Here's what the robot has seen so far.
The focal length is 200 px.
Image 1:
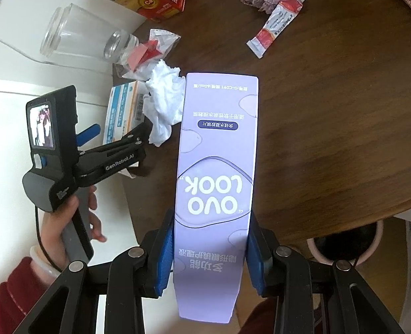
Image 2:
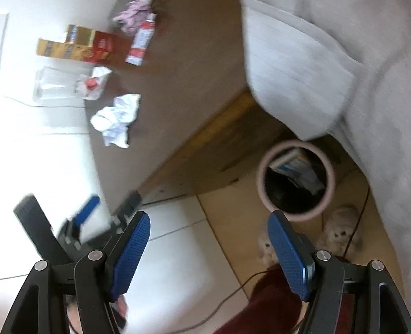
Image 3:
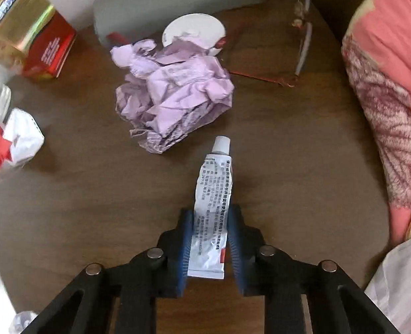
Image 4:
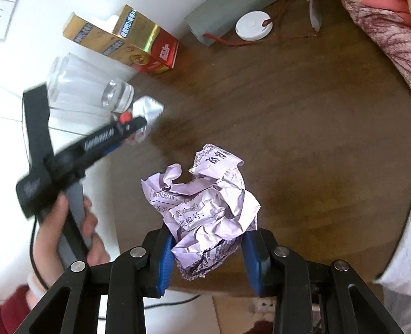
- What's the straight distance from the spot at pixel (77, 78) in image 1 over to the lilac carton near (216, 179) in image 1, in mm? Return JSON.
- {"result_mm": 495}
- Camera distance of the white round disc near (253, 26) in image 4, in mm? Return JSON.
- {"result_mm": 208}
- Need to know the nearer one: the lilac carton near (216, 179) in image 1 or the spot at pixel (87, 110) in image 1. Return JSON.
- {"result": "lilac carton near (216, 179) in image 1"}
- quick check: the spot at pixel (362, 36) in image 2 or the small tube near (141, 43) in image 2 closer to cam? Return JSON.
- {"result": "spot at pixel (362, 36) in image 2"}
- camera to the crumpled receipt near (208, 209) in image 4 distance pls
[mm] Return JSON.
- {"result_mm": 95}
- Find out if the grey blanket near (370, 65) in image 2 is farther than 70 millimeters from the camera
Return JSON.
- {"result": true}
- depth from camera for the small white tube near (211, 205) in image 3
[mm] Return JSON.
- {"result_mm": 119}
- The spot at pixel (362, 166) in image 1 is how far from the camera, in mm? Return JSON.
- {"result_mm": 132}
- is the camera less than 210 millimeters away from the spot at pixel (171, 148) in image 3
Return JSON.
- {"result": true}
